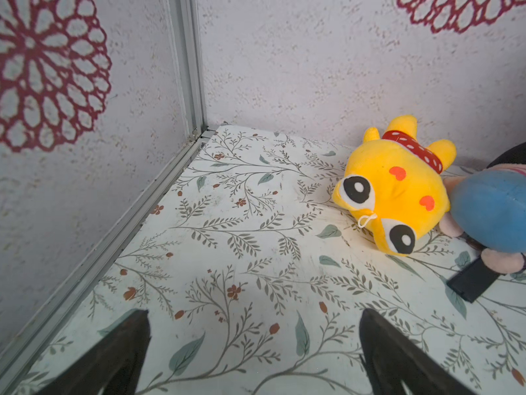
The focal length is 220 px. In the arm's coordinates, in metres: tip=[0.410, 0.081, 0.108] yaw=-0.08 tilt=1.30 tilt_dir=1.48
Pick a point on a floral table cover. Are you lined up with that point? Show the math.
Floral table cover: pixel (254, 272)
Where the gripper would land if lowered vertically: (261, 377)
Gap right in the picture ≈ -0.007 m
Gap up in the picture ≈ 0.081 m
Picture right, in the arm's axes = (cos(yaw), sin(yaw)) = (cos(-0.08), sin(-0.08)) = (0.997, -0.080)
Picture up, in the arm's axes = (-sin(yaw), cos(yaw)) = (0.080, 0.997)
Move = gap right · picture right + gap up · picture up = -0.007 · (0.997, -0.080) + 0.081 · (0.080, 0.997) = (0.000, 0.081) m
New position = tip + move = (0.410, 0.081) + (0.000, 0.081) = (0.410, 0.162) m
Length of the move = √(0.000² + 0.081²) = 0.081 m
Lined up (within 0.02 m)? 0.081 ≥ 0.02, so no
